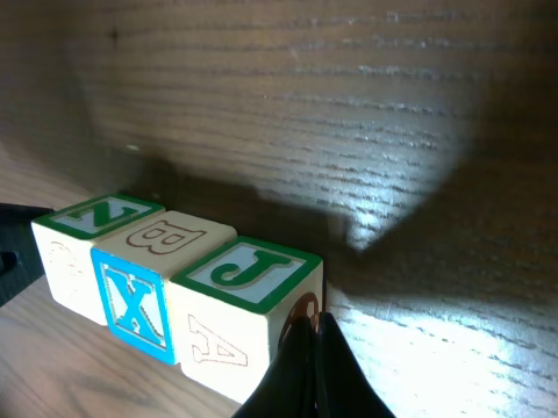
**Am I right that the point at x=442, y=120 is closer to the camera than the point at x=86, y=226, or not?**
Yes.

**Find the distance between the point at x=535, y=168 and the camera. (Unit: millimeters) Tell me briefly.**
Close to 69 mm.

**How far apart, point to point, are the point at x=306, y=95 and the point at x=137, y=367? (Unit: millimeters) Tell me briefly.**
About 156 mm.

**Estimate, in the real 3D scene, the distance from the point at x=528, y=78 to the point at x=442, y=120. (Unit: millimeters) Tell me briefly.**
Around 17 mm.

